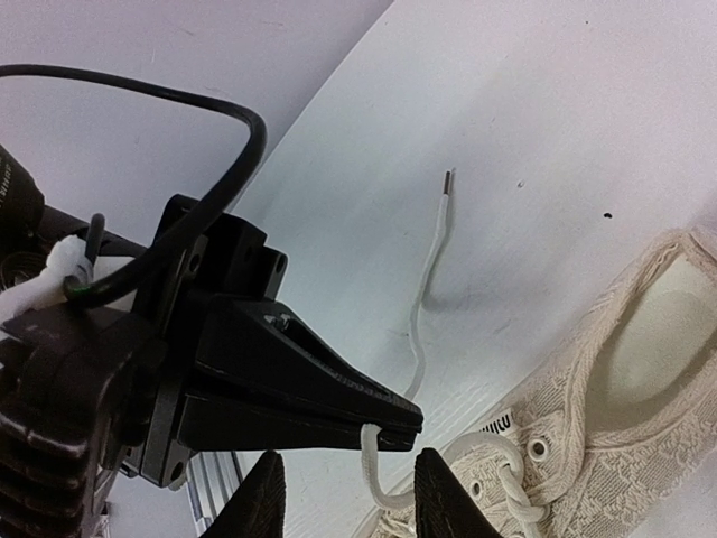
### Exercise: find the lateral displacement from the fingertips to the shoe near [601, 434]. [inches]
right 2.9

